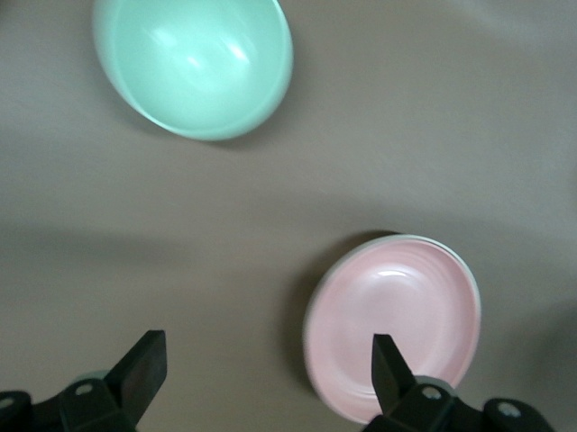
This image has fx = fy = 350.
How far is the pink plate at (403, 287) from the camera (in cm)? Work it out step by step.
Real size ≈ 18.8 cm
Edges: (305, 357), (476, 287)
Size in pixels = sqrt((476 - 305)^2 + (357 - 287)^2) = 185 px
Depth = focal length * real size / size in pixels = 350 * 18.8 / 185 = 35.6 cm
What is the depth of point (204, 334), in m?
0.347
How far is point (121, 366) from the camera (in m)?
0.119
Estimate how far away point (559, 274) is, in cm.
42.1
